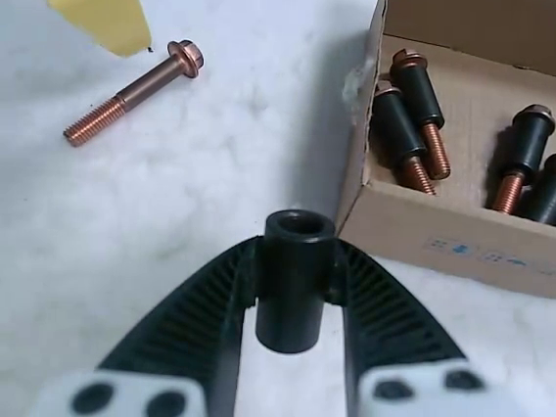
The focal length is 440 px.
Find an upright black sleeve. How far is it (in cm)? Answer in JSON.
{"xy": [293, 284], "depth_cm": 11.9}
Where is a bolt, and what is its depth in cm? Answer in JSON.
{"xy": [132, 94], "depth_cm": 20.2}
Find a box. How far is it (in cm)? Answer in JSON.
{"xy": [471, 232], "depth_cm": 15.8}
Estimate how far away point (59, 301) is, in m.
0.16
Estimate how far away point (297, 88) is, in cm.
22.8
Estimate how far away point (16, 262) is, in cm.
16.8
